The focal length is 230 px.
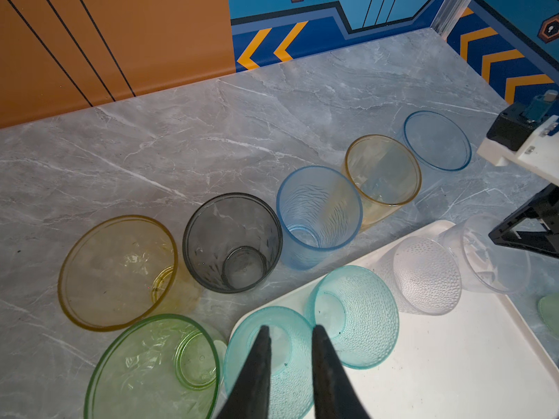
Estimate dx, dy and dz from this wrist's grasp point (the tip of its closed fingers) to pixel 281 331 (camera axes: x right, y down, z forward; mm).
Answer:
(-3, 47, 105)

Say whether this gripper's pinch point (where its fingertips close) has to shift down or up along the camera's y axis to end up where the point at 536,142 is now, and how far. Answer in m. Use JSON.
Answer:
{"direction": "up", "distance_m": 0.106}

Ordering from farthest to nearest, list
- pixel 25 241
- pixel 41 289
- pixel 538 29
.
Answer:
1. pixel 538 29
2. pixel 25 241
3. pixel 41 289

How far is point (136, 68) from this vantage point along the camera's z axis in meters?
0.43

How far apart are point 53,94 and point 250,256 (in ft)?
1.37

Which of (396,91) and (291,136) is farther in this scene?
(396,91)

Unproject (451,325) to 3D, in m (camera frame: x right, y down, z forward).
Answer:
(0.240, 0.150, 0.315)

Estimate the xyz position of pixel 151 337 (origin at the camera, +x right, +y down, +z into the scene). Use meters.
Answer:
(-0.099, 0.092, 0.190)

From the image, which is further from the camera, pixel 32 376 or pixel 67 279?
pixel 32 376

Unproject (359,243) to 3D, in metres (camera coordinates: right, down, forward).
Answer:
(0.123, 0.049, 0.356)

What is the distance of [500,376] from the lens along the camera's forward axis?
0.29 meters

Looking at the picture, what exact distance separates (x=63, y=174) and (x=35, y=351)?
0.730 ft

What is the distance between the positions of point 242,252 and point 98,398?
194 millimetres

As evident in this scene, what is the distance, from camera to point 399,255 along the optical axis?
246mm

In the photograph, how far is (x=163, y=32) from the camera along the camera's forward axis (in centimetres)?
39.8

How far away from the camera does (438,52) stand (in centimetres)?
55.8

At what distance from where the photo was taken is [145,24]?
0.38m

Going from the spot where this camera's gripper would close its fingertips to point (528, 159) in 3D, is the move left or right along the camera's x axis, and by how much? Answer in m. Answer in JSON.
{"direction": "right", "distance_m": 0.222}

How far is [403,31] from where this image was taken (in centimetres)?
60.5

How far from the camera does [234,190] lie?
37.9cm

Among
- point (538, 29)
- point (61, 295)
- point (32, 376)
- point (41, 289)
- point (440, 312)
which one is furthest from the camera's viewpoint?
point (538, 29)

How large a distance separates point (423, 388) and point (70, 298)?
1.245 ft

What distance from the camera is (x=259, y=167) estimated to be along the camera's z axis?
397 millimetres

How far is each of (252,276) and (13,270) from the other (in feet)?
0.98

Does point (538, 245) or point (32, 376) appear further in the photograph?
point (32, 376)

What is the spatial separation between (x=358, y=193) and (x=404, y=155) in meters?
0.08

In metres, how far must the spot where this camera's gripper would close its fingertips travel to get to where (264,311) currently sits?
0.12
